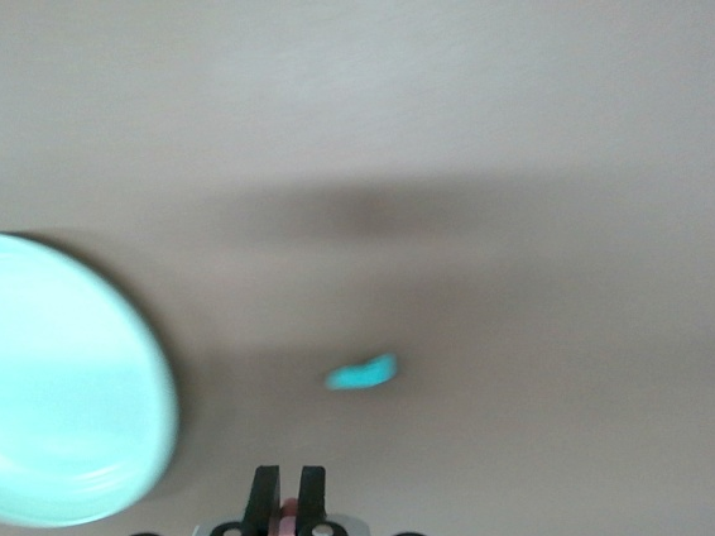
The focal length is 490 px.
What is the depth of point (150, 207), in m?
0.271
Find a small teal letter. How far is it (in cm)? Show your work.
Pixel: (360, 372)
Endpoints: (327, 386), (397, 364)
Size in the image = √((397 - 327)² + (386 - 364)²) = 73 px
Physical size ≈ 4.5 cm
Distance from the camera = focal length · physical size / size in the image = 490 · 4.5 / 73 = 30.2 cm
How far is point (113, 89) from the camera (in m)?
0.250
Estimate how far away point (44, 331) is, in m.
0.299
